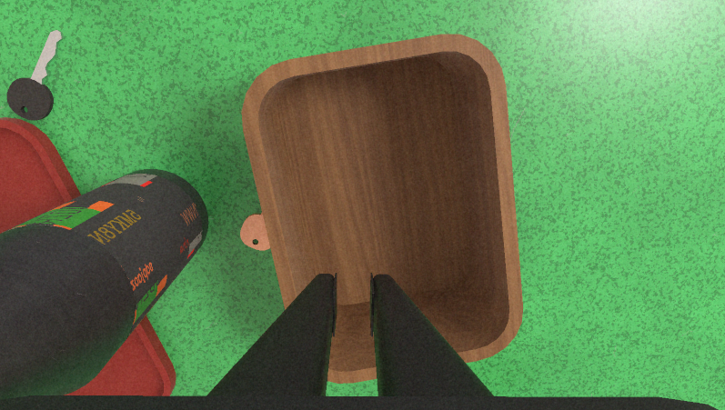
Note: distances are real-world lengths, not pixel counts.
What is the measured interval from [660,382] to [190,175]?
1.236 ft

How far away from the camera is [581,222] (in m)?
0.318

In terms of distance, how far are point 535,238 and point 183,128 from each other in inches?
9.51

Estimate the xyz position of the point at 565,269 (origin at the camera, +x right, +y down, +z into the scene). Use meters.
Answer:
(0.143, 0.045, 0.327)

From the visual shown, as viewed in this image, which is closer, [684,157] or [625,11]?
[625,11]

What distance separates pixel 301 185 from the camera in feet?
0.981

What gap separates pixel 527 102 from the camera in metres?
0.294

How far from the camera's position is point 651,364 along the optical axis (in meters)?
0.352

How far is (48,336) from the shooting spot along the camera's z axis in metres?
0.157

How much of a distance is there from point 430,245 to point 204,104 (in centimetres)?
17.0

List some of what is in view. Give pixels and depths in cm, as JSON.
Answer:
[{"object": "bin", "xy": [392, 188], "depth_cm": 30.2}, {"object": "bottle", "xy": [83, 281], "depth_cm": 17.1}, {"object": "key", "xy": [255, 232], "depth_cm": 30.6}]

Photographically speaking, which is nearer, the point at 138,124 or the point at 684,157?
the point at 138,124

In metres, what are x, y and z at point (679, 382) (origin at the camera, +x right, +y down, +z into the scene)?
(0.244, 0.137, 0.358)

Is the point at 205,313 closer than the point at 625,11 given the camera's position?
No

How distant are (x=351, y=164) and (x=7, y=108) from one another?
0.679 ft

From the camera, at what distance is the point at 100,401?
5.9 centimetres

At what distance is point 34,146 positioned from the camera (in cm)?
27.8

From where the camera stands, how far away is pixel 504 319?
25.2 centimetres
